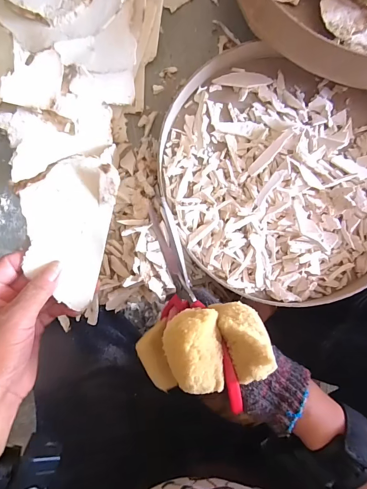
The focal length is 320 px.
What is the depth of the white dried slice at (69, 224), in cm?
27.9
